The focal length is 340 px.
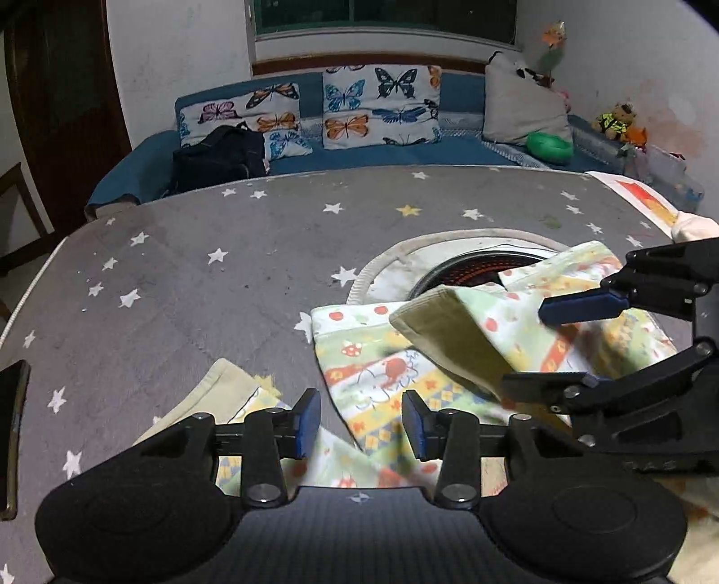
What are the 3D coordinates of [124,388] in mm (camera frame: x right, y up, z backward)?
(-183, -55, -204)

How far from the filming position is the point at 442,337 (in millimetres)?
196

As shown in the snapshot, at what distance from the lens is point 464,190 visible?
406 mm

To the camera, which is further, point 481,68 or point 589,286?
point 481,68

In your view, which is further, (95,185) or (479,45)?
(479,45)

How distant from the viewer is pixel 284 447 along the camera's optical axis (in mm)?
97

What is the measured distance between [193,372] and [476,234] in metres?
0.295

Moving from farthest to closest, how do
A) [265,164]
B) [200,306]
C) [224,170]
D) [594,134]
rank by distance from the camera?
[594,134], [265,164], [224,170], [200,306]

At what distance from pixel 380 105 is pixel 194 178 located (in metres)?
0.936

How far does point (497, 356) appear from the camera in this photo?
177mm

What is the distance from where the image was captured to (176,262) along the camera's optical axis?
30.8cm

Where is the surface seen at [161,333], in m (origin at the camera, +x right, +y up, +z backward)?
(-0.167, -0.014, -0.242)

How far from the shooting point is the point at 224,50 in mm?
1210

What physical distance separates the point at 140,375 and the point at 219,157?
1133mm

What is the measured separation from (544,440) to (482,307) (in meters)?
0.107

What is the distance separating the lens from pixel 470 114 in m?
1.593

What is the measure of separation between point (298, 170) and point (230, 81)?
2.663ft

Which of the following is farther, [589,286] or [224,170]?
[224,170]

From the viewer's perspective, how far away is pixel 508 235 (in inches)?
13.16

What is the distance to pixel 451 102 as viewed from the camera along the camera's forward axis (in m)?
1.530

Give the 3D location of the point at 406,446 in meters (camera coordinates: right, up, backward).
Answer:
(0.024, -0.073, -0.176)

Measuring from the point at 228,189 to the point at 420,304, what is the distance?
364 millimetres

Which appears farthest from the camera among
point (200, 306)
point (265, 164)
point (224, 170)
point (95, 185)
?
point (95, 185)
